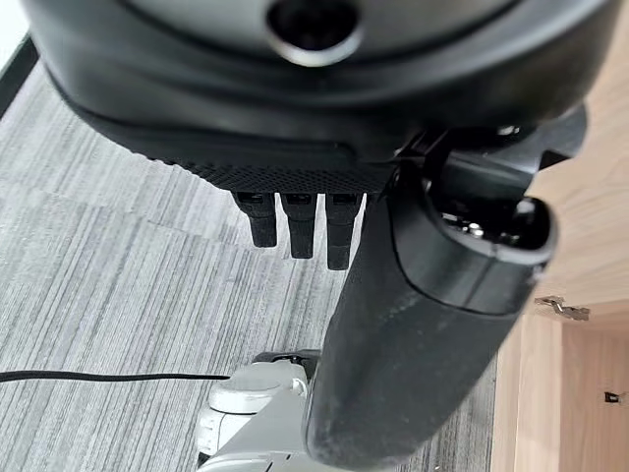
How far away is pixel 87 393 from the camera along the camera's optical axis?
535mm

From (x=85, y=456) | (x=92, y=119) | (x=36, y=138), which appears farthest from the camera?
(x=36, y=138)

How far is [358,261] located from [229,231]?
630 millimetres

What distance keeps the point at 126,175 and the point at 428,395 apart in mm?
760

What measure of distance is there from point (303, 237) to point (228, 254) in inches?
19.89

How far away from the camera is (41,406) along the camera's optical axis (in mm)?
517

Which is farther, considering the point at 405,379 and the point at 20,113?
the point at 20,113

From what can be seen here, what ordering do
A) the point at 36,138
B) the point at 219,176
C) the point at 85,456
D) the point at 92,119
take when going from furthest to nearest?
the point at 36,138
the point at 85,456
the point at 219,176
the point at 92,119

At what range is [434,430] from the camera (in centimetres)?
7.3

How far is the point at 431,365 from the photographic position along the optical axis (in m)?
0.061

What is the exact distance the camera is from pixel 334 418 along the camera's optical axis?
80 millimetres

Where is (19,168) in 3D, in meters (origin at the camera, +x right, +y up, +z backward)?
(-0.635, 0.160, -0.608)

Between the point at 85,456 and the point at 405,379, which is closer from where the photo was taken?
the point at 405,379

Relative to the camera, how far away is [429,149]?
2.30 inches

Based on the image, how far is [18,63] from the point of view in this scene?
609 mm

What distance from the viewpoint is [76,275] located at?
0.579 metres

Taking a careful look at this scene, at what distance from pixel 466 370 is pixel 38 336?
0.748 m

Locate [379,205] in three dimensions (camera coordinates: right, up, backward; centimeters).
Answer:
(1.1, 0.8, -6.1)

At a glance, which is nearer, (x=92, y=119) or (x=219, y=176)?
(x=92, y=119)

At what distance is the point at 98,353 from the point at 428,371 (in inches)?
27.01

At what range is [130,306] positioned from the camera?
1.912 feet

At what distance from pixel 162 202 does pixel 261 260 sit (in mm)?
246

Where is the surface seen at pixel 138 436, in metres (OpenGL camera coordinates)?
(-0.340, -0.339, -0.534)
